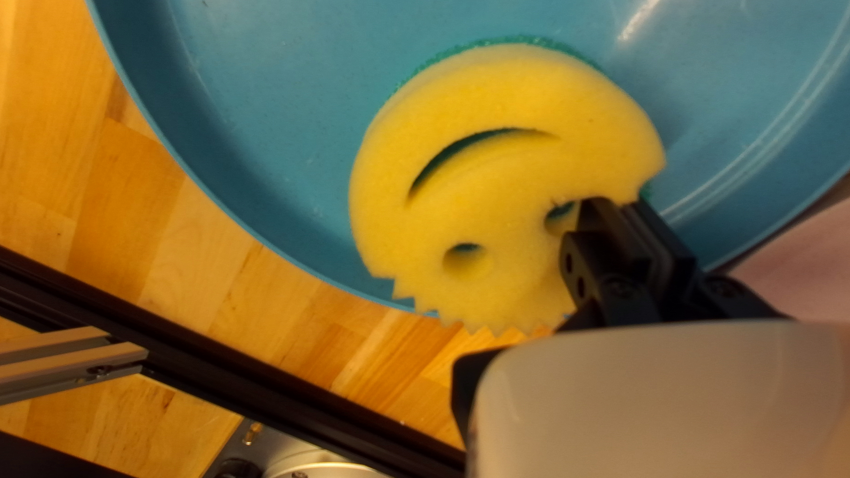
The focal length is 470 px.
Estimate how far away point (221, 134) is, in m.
0.176
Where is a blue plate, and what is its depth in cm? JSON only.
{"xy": [261, 77], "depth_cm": 16.8}
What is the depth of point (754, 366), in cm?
7.1
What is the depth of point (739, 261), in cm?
19.7
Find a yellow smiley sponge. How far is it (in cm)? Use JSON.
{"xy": [509, 135], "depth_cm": 14.0}
